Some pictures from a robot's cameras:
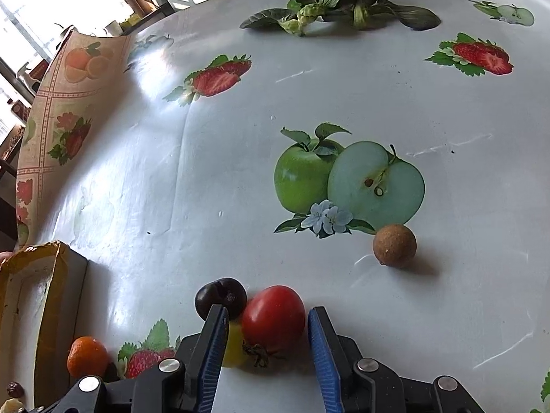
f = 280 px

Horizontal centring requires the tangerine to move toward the right.
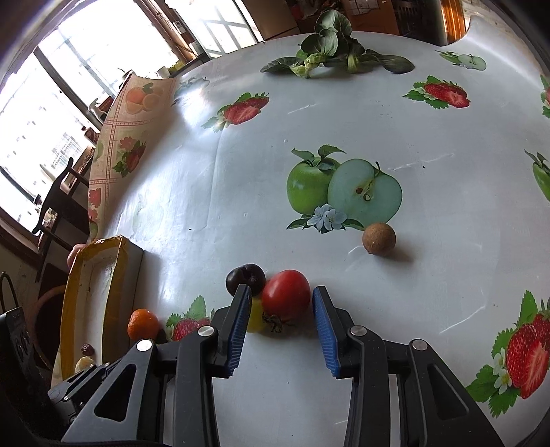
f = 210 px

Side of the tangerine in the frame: left.
